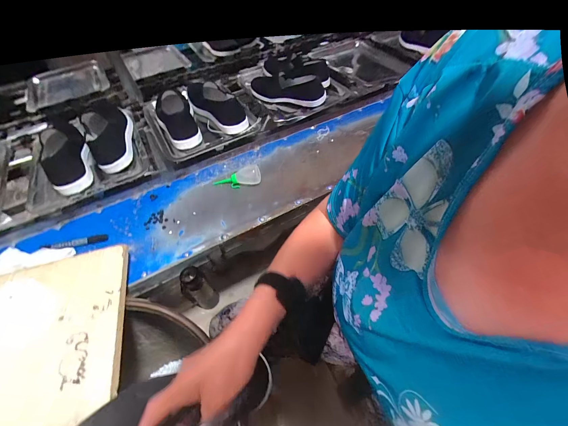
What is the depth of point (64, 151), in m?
0.577
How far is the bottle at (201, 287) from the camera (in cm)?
95.1
